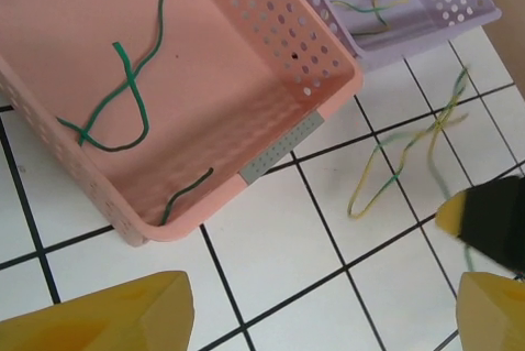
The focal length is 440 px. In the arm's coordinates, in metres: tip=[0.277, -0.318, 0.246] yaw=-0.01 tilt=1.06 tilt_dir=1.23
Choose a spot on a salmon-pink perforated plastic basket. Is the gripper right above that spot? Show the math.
Salmon-pink perforated plastic basket: at (248, 73)
Spot straight below the gripper: (133, 343)
Offset right in the image ≈ 0.053 m
Offset up in the image ≈ 0.223 m
Image right, in the arm's axes = (cos(yaw), sin(yaw)) = (cos(-0.01), sin(-0.01)) = (1.000, -0.010)
Image up, in the arm's axes = (-sin(yaw), cos(yaw)) = (0.010, 1.000)
Move = offset right × image right + offset up × image up = 0.053 × (1.000, -0.010) + 0.223 × (0.010, 1.000) = (0.055, 0.222) m
Target = tip + move = (0.277, -0.318) + (0.055, 0.222) = (0.332, -0.096) m
Distance to move = √(0.055² + 0.222²) = 0.229 m
Lined up (within 0.02 m)? 0.229 ≥ 0.02, so no
